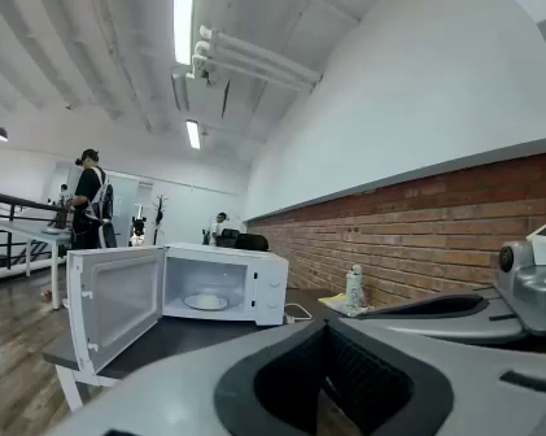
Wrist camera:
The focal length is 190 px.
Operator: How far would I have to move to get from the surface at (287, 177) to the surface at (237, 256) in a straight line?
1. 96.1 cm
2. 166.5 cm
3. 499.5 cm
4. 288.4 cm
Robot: 2
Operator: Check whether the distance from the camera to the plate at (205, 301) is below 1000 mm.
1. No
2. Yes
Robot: 2
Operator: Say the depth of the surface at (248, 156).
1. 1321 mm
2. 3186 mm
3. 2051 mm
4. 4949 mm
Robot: 4
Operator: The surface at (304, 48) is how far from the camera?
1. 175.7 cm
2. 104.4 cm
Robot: 1
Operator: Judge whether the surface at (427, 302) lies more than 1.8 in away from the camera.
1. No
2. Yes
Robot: 2
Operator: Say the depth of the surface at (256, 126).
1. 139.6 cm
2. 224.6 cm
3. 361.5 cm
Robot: 3
